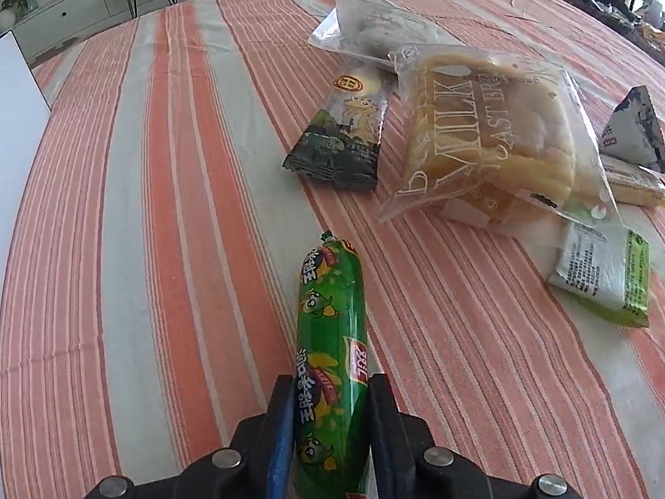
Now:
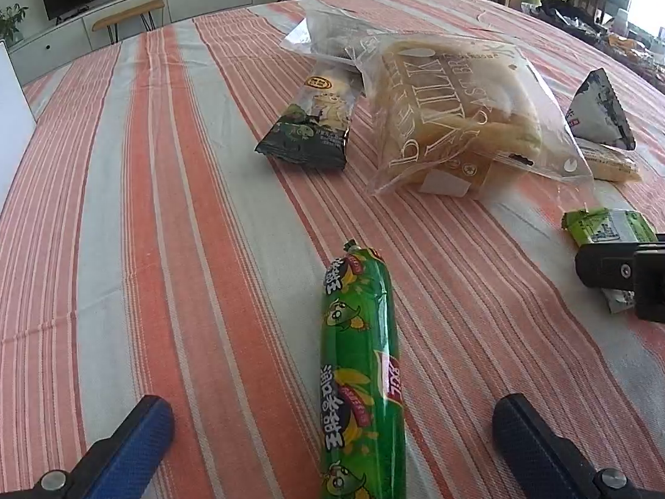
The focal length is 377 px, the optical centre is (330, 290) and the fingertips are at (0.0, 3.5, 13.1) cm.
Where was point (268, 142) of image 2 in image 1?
[297, 155]
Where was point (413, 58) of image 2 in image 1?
[446, 77]
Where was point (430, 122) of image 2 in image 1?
[443, 154]
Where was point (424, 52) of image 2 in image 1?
[459, 70]
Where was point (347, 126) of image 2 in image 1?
[379, 137]
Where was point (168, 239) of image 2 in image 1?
[193, 263]
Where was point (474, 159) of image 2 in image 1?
[495, 193]
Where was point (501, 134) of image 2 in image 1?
[527, 170]
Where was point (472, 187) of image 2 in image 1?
[494, 219]
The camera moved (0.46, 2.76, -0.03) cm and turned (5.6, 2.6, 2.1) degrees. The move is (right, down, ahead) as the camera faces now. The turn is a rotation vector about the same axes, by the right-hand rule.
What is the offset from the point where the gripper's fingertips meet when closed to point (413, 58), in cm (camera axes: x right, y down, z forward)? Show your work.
In image 1: (446, 77)
Lens distortion: too large to triangulate
Depth by eye ≈ 14.2 cm
Right of the camera ≈ 3.7 cm
Down from the camera ≈ -10.4 cm
From the fingertips = (right, down, depth) - fingertips = (3.7, -10.4, 14.2) - (0.0, 3.5, 13.1) = (3.7, -13.9, 1.1) cm
Is that point where the fingertips would close? no
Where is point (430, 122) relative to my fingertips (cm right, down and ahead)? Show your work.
In image 1: (443, 154)
Lens distortion: too large to triangulate
Depth by eye ≈ 12.8 cm
Right of the camera ≈ 3.8 cm
Down from the camera ≈ -6.3 cm
From the fingertips = (right, down, depth) - fingertips = (3.8, -6.3, 12.8) - (0.0, 3.5, 13.1) = (3.8, -9.8, -0.3) cm
Is that point where the fingertips would close? no
